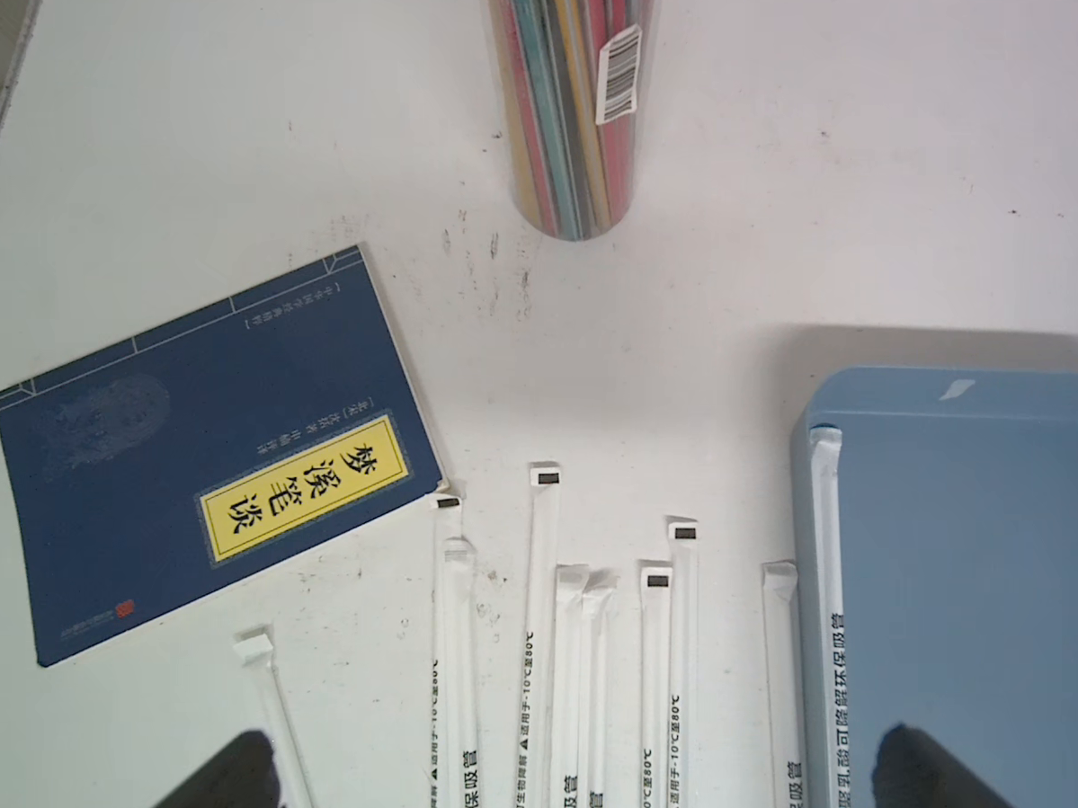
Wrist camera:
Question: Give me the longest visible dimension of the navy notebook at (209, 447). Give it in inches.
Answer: My estimate is 7.2 inches.

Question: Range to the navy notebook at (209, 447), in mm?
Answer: The navy notebook at (209, 447) sits about 284 millimeters away.

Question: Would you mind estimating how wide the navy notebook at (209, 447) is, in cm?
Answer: That'd be about 12.8 centimeters.

